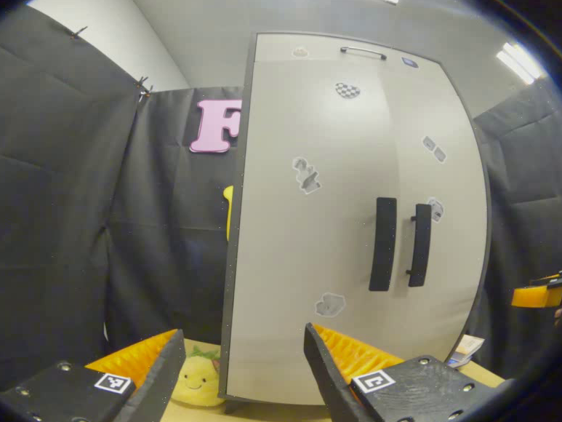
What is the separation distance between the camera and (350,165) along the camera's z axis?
387 millimetres

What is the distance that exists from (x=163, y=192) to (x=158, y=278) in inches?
18.28

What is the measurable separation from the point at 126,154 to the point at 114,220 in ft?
1.292

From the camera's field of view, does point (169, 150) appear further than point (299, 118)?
Yes

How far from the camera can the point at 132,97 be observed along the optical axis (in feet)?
3.218

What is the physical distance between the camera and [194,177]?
1005 mm

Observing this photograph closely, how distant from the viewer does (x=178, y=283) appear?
94.3cm

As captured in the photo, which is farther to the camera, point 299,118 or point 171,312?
point 171,312

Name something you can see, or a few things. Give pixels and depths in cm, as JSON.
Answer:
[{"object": "yellow plush toy", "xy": [198, 380], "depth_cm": 48.1}, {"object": "grey shoe cabinet", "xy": [325, 241], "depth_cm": 37.6}]

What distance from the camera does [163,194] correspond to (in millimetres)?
980

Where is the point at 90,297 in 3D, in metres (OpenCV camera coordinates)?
(-0.796, 0.435, 0.679)

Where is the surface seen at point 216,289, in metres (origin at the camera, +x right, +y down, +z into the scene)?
(-0.283, 0.406, 0.970)

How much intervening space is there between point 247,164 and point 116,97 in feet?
3.563

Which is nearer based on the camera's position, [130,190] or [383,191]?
[383,191]

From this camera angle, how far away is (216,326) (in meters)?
0.963

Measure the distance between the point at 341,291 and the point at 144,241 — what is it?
0.920m

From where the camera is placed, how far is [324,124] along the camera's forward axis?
1.299 feet

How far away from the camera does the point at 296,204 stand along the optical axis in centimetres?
38.3
